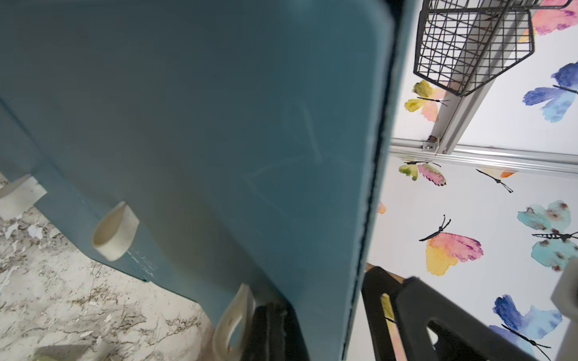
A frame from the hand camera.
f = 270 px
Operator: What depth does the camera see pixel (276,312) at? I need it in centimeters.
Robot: About 8.9 cm.
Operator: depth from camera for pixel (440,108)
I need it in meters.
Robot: Roughly 0.603 m.
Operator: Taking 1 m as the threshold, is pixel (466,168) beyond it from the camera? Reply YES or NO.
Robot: NO.
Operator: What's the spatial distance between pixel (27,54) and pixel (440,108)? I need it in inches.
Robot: Roughly 26.8 in.
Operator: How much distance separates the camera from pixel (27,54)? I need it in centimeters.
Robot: 6.6 cm, roughly.
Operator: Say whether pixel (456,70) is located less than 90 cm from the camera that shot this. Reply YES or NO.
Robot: YES.
